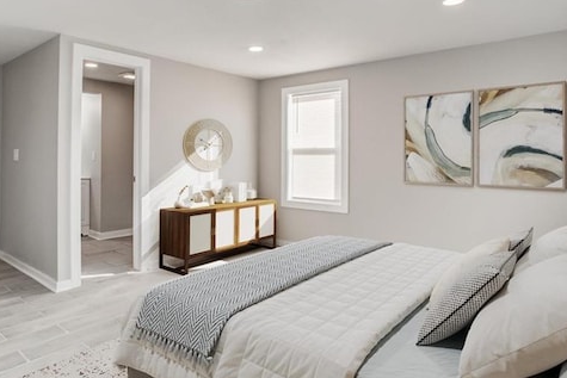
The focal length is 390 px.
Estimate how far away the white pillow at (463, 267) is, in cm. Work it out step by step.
Edge pixels: (429, 298), (508, 237)
Actual span ≈ 41.0 cm
Apparent span = √((508 - 429)² + (298 - 237)²) = 100 px
Distance = focal length × actual span / apparent span = 390 × 41.0 / 100 = 159.9 cm
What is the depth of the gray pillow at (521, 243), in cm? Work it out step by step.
Edge pixels: (533, 227), (511, 251)
Actual span ≈ 16.8 cm
Apparent span = √((533 - 511)² + (251 - 227)²) = 33 px
Distance = focal length × actual span / apparent span = 390 × 16.8 / 33 = 198.5 cm
